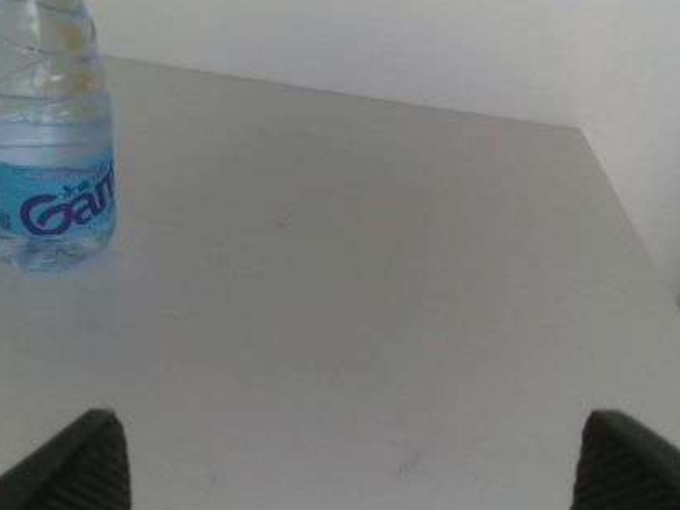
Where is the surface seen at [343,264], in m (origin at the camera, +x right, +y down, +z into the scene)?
(0.002, 0.006, 0.416)

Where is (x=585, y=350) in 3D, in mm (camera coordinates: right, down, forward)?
(125, 48, 384)

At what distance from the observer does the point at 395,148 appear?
1.865ft

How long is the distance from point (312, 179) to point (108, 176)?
16.9 cm

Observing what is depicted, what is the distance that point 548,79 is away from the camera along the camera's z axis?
62.5 centimetres

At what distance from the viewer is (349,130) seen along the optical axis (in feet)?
1.925

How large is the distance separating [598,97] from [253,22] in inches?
11.56

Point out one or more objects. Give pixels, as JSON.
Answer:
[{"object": "water bottle", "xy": [38, 122]}]

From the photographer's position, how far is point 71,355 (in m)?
0.318

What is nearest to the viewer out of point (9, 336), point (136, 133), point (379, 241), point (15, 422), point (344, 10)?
point (15, 422)

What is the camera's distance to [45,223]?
0.340 meters

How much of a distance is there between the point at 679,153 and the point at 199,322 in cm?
49.3

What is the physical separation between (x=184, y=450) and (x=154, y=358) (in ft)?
0.184

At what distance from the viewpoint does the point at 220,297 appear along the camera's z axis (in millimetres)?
372

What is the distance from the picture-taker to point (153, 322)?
346 mm

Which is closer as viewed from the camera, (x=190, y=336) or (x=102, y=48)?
(x=190, y=336)

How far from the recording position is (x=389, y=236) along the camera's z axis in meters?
0.452

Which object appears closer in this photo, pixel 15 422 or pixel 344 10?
pixel 15 422
